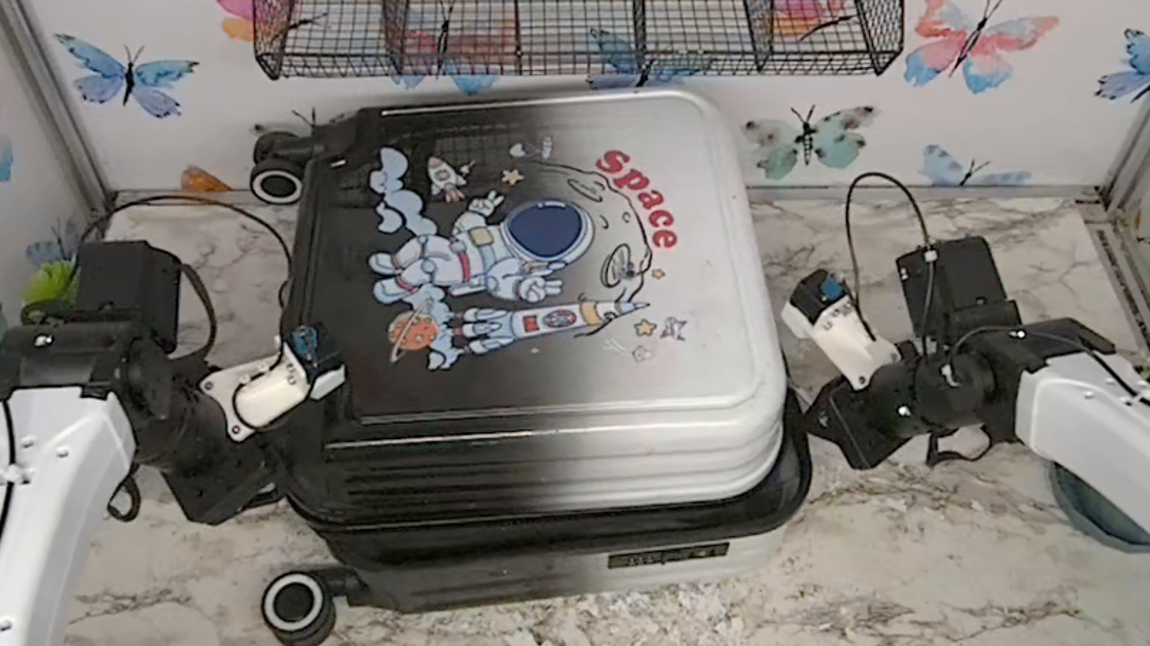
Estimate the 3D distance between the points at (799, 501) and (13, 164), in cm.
85.5
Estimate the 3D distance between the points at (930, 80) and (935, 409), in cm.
52.7
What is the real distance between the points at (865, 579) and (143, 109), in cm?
88.8
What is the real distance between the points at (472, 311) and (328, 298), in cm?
12.0
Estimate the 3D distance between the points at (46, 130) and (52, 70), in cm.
6.7
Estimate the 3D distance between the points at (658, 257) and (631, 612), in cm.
30.8
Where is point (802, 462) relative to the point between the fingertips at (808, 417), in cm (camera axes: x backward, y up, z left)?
2.8, -3.5, 1.1
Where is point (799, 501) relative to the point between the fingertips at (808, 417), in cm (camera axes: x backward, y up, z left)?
5.6, -6.1, 2.0
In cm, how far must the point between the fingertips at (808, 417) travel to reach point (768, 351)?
13.7
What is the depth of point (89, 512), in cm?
52.4
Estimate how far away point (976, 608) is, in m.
0.922
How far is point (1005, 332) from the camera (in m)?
0.675
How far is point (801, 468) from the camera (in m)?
0.881
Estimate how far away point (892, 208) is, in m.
1.228
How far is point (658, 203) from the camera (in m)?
0.908
